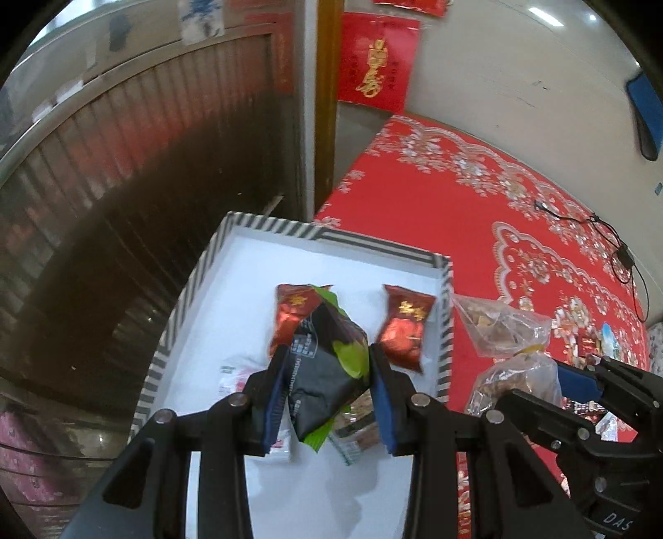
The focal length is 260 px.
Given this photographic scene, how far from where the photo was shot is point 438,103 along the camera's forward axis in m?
0.45

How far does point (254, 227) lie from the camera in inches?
9.49

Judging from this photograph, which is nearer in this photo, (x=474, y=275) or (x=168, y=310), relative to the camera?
(x=474, y=275)

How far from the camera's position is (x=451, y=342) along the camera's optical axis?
17.5 cm

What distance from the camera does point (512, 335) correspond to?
0.10 meters

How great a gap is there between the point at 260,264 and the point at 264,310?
0.163 feet

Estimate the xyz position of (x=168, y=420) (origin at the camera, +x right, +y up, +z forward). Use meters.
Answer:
(-0.051, -0.043, 0.061)

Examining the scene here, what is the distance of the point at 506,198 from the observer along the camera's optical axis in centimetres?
34.0

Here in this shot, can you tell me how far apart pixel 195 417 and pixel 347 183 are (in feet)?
1.02

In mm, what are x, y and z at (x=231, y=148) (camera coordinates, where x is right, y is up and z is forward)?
(-160, 227, 354)

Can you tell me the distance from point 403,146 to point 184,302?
411mm

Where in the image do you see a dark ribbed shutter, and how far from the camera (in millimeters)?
(124, 166), 190 millimeters

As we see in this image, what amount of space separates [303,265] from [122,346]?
283 mm

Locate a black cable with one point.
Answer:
(613, 245)

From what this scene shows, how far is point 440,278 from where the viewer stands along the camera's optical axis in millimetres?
230

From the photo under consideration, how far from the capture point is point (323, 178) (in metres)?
0.71

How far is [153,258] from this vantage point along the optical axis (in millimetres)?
289

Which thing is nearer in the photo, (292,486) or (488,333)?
(488,333)

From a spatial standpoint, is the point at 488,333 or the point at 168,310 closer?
the point at 488,333
